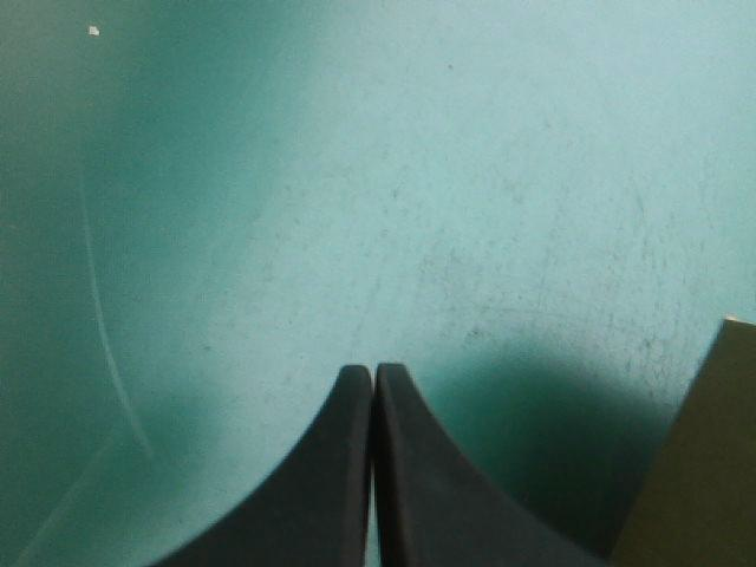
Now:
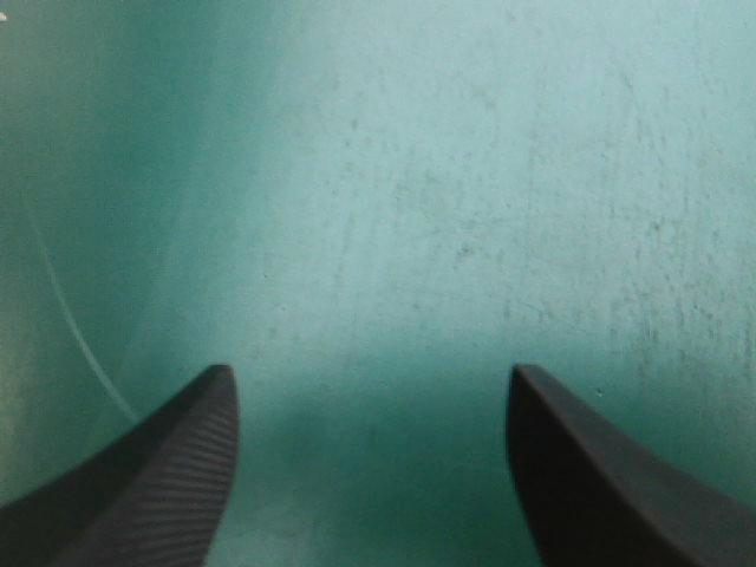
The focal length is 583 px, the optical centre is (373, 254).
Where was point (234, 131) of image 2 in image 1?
[286, 180]
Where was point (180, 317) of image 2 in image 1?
[203, 348]
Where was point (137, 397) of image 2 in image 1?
[147, 420]
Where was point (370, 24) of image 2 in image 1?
[424, 106]
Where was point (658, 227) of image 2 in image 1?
[649, 344]
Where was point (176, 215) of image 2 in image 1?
[219, 249]
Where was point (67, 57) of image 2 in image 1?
[148, 81]
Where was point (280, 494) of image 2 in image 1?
hidden
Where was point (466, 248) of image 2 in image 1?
[476, 331]
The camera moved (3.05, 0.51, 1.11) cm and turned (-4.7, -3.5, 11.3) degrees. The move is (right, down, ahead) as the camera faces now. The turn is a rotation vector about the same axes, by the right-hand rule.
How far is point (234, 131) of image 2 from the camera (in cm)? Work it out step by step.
In image 1: (286, 180)
Lens distortion: small
Corrected for the turn = (286, 180) rotated by (4.7, 3.5, -11.3) degrees = (303, 147)
Parallax in x = 303 − 234 = 69 px
Pixels from centre = 303 − 373 = -70 px
Depth = (focal length × move right − pixels from centre × move ahead) ÷ parallax = (583 × 3.05 − (-70) × 1.11) ÷ 69 = (1778.15 − (-77.7)) ÷ 69 = 1855.85 ÷ 69 = 26.9 cm
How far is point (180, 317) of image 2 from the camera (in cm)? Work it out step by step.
In image 1: (203, 348)
Lens distortion: small
Corrected for the turn = (203, 348) rotated by (4.7, 3.5, -11.3) degrees = (259, 326)
Parallax in x = 259 − 180 = 79 px
Pixels from centre = 259 − 373 = -114 px
Depth = (focal length × move right − pixels from centre × move ahead) ÷ parallax = (583 × 3.05 − (-114) × 1.11) ÷ 79 = (1778.15 − (-126.54)) ÷ 79 = 1904.69 ÷ 79 = 24.1 cm
